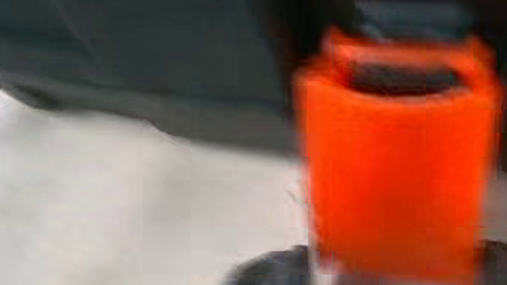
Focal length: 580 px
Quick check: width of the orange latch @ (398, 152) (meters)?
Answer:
Something like 0.028m.
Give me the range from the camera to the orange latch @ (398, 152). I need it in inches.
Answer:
Looks like 3.1in.
